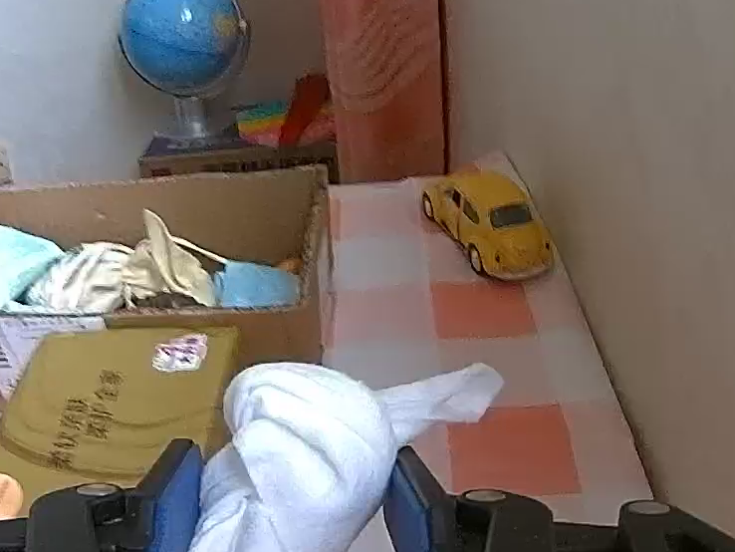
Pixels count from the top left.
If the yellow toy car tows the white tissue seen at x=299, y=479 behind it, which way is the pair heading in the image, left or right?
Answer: right
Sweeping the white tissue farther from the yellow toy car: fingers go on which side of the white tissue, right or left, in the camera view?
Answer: right
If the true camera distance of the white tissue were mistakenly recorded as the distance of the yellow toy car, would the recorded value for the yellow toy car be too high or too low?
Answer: too low
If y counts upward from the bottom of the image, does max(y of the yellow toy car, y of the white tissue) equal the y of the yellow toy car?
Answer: yes
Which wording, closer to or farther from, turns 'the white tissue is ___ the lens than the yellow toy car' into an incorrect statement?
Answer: farther from
